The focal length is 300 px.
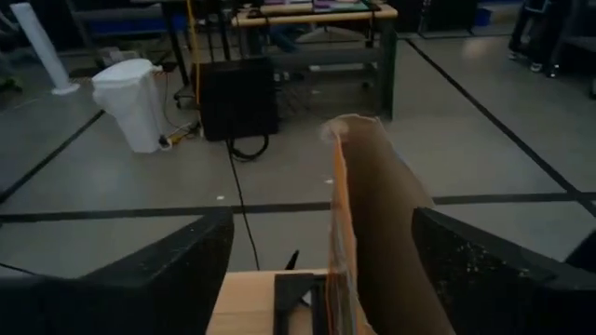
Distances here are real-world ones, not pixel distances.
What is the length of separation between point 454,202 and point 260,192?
3.975 ft

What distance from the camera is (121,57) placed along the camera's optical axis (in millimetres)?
3454

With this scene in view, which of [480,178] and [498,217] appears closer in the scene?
[498,217]

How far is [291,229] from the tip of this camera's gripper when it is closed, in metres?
1.585

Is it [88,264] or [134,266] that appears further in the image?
[88,264]

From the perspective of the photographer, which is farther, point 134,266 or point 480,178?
point 480,178

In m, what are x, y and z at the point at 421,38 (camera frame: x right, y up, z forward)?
(1.834, 2.000, 4.529)

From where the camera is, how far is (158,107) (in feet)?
7.536

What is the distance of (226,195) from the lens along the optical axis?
189.7cm

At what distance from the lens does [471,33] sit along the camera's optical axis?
4.629 m

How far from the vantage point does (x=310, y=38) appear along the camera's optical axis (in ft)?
8.256

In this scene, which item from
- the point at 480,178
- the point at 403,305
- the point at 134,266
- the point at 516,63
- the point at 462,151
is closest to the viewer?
the point at 134,266

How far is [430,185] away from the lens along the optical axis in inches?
77.93

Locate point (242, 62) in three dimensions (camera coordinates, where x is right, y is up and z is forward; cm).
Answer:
(-41.4, 77.7, 216.6)

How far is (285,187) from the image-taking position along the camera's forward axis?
1938mm

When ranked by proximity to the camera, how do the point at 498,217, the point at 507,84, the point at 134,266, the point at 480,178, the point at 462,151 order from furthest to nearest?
the point at 507,84 > the point at 462,151 > the point at 480,178 > the point at 498,217 > the point at 134,266

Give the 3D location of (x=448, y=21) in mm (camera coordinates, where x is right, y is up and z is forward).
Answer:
(2254, 2265, 4541)

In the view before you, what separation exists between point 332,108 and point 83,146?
2.118 m

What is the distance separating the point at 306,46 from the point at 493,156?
1669mm

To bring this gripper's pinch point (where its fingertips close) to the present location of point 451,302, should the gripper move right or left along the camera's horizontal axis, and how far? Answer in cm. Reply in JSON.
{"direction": "right", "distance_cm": 3.3}

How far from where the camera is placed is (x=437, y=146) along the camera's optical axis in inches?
91.47

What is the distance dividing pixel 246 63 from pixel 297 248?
4.463ft

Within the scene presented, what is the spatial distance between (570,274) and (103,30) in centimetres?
452.3

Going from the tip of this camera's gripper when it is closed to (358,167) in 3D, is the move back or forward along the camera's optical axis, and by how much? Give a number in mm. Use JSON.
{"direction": "forward", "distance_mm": 196}

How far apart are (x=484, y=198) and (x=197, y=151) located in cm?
200.7

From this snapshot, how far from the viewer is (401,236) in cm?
24.4

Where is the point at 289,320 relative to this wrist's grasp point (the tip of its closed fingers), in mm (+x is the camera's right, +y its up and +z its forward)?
(-26, -196, 321)
